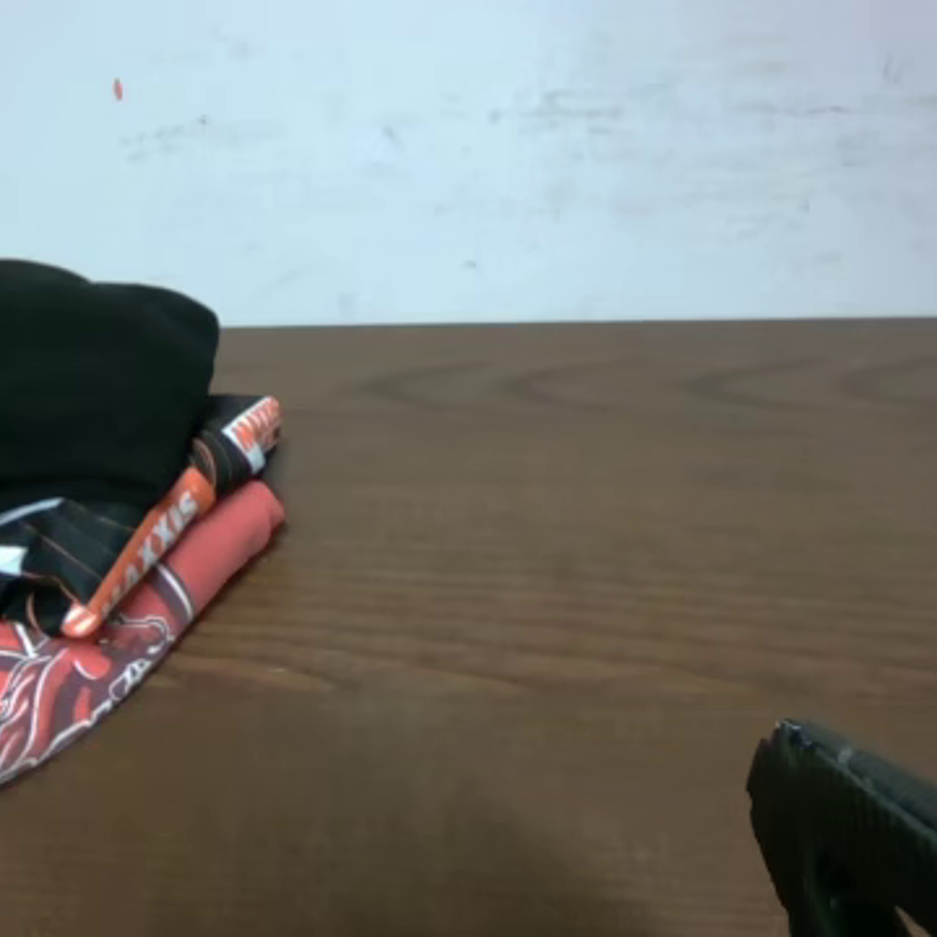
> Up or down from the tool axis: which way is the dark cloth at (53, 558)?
down
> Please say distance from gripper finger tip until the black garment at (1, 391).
26.6 cm
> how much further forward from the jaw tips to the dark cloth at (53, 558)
17.8 cm
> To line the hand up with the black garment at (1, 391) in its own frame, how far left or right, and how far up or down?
13.4 cm to the left / 4.1 cm down
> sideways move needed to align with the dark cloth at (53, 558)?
10.5 cm to the left
